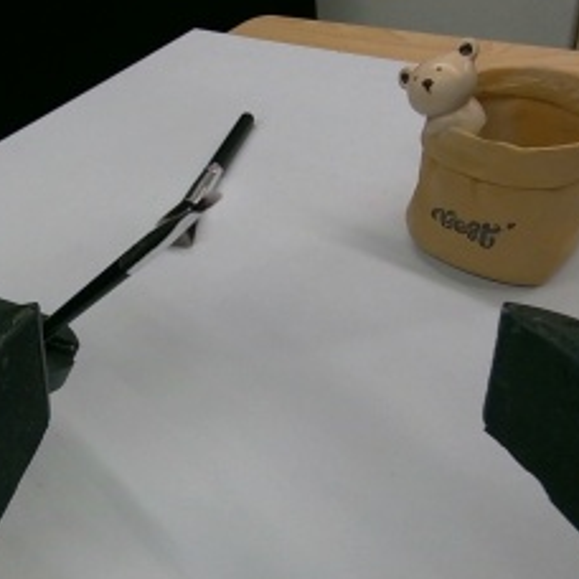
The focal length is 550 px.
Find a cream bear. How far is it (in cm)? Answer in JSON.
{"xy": [440, 79], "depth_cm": 22.4}
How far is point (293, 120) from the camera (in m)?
0.427
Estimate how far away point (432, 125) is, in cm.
23.9
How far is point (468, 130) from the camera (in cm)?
23.1
